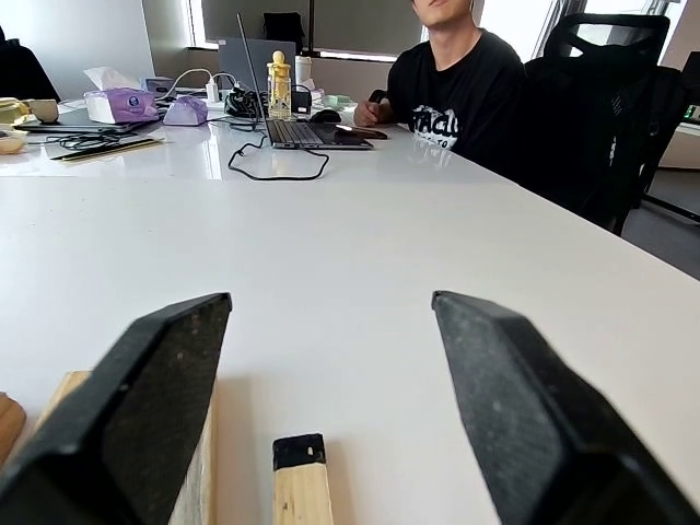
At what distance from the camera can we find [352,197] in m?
0.485

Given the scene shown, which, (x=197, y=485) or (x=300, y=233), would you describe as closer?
(x=197, y=485)

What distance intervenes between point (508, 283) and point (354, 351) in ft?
0.576

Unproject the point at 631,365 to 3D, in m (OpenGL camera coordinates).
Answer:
(0.199, -0.058, -0.227)

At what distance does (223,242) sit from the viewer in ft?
1.123

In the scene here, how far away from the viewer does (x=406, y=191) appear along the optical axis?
521 millimetres

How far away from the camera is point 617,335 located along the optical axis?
254 mm

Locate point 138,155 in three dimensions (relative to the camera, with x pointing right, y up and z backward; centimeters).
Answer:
(-36.6, 22.7, -60.0)

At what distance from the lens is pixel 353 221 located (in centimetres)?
41.1

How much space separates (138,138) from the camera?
702 mm

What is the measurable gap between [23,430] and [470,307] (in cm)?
21.2

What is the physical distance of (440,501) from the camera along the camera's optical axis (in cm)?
14.8

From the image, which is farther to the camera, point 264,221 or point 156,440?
point 264,221

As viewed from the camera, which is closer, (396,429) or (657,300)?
(396,429)

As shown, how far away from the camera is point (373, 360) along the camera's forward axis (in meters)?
0.217

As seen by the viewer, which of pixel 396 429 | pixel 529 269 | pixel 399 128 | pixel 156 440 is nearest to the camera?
pixel 156 440

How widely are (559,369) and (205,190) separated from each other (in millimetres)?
492

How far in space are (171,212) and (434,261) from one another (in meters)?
0.309

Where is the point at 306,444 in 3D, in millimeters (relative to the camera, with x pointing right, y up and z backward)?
(-16, -75, -152)

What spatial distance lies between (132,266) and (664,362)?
16.61 inches

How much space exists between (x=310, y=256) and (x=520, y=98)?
0.821 m

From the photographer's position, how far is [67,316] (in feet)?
0.771

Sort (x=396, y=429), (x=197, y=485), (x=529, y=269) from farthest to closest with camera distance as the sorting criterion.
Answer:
(x=529, y=269), (x=396, y=429), (x=197, y=485)
